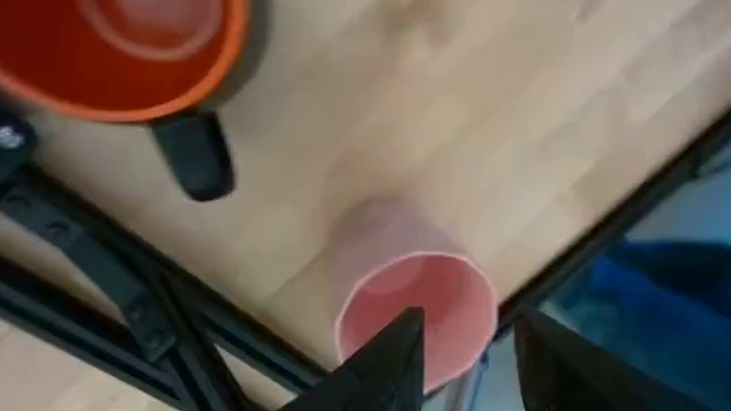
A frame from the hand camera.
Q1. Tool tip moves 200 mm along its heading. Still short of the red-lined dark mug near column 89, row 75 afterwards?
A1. No

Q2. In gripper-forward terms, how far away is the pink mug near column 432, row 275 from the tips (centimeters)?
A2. 19.4 cm

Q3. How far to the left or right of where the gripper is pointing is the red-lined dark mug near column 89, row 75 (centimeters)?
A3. Left: 13.4 cm

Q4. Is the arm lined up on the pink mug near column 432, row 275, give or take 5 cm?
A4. No

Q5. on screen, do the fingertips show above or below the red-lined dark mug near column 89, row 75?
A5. Below

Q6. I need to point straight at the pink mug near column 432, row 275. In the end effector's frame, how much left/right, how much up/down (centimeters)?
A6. Left: 0.6 cm / down: 7.3 cm

